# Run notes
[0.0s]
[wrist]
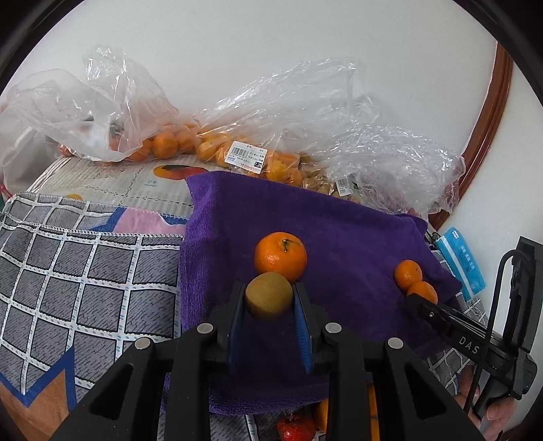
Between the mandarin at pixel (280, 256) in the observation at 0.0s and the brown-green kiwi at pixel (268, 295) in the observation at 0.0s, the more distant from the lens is the mandarin.
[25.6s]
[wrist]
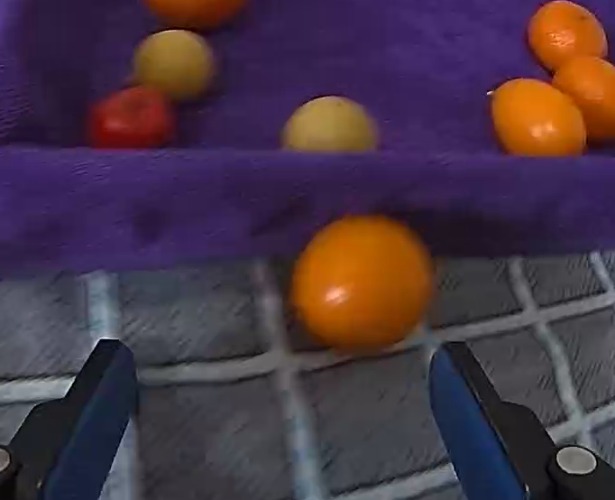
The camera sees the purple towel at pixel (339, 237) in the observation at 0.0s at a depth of 25 cm.
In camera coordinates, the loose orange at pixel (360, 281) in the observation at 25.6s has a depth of 12 cm.
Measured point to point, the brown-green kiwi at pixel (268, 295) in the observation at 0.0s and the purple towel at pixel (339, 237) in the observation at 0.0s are 17 cm apart.
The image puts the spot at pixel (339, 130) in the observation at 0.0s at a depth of 30 cm.
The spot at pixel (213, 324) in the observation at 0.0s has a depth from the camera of 8 cm.
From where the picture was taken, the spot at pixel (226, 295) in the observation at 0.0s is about 13 cm away.
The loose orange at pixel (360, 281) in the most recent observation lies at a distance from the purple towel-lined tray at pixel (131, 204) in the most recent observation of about 5 cm.
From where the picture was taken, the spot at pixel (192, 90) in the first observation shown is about 27 cm away.
